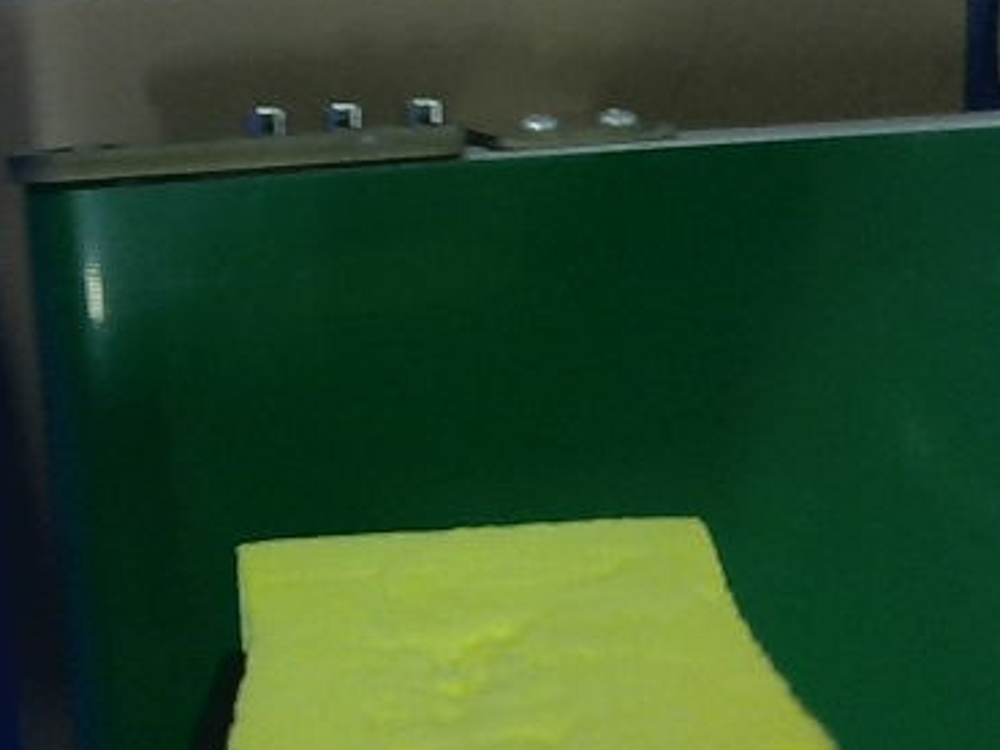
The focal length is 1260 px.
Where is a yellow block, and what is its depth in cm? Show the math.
Position in the image: (520, 721)
Endpoints: (237, 718), (811, 718)
Span in pixels = 811 - 237 = 574 px
True span ≈ 5.5 cm
Depth = focal length · true span / span in pixels = 1260 · 5.5 / 574 = 12.1 cm
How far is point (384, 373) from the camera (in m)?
0.229
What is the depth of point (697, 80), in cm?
29.6
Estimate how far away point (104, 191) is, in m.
0.222
